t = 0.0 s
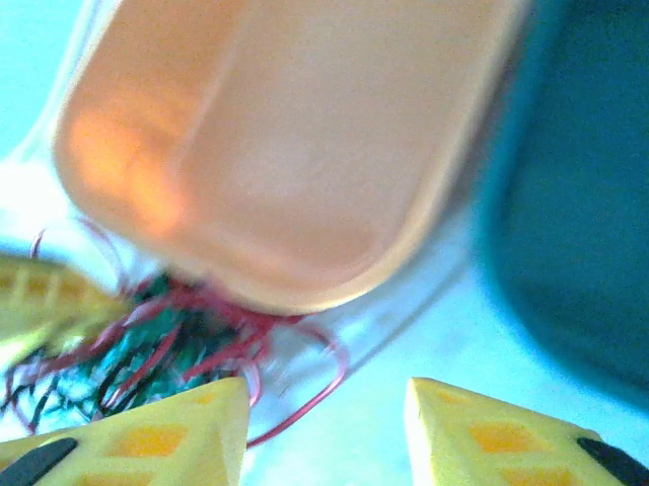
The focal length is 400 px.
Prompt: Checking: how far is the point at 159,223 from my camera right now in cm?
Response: 19.2 cm.

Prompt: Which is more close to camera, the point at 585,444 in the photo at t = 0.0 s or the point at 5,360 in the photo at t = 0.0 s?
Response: The point at 585,444 in the photo at t = 0.0 s.

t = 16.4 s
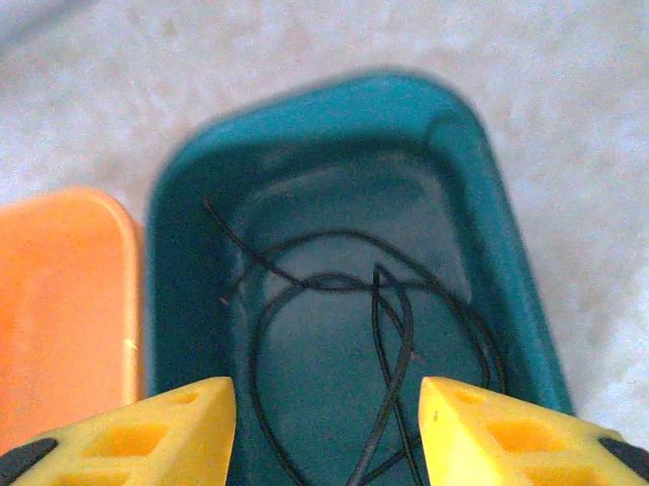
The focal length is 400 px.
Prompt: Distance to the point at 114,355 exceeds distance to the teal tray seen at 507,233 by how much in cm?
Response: 11.0 cm.

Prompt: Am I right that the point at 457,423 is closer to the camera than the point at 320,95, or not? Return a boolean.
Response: True

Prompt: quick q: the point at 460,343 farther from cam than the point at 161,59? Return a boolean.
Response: False

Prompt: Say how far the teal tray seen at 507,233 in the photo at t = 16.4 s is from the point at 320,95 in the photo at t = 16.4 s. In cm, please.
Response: 10.5 cm.

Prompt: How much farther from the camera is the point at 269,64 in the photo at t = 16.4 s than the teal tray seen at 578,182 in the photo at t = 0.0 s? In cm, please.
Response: 10.8 cm.

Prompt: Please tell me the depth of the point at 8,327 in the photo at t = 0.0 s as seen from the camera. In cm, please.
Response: 14.6 cm.

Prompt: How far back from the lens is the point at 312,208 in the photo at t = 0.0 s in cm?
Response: 20.1 cm.

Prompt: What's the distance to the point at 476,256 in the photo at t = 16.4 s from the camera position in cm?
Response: 19.7 cm.

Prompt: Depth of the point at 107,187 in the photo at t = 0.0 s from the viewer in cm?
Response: 17.3 cm.

